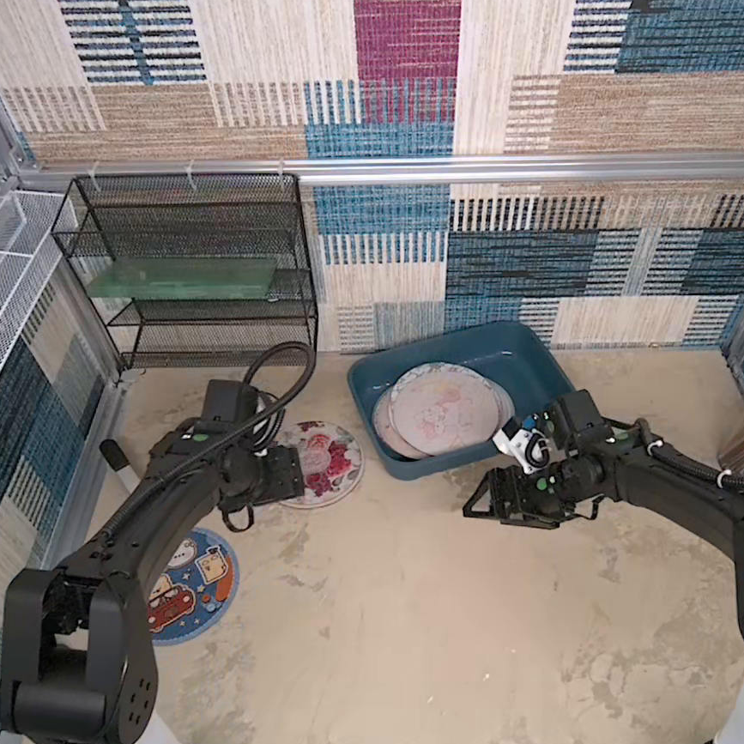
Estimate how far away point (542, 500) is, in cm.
82.8
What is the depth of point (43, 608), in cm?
45.9
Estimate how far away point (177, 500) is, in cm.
57.9
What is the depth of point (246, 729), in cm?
82.7
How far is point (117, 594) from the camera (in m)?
0.46
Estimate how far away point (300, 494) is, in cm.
83.5
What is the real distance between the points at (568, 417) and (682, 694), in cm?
40.0
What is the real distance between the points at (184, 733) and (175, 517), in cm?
40.8
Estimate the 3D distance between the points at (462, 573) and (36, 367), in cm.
73.3
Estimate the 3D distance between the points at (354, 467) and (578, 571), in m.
0.39
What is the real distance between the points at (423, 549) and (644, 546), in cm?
33.5
